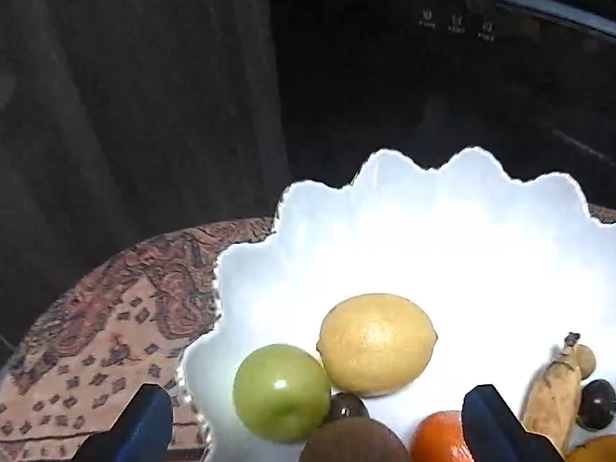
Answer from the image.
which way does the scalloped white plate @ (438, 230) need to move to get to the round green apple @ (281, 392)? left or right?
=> left
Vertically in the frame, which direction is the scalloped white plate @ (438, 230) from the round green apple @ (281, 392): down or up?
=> up
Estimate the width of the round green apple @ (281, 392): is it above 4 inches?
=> no
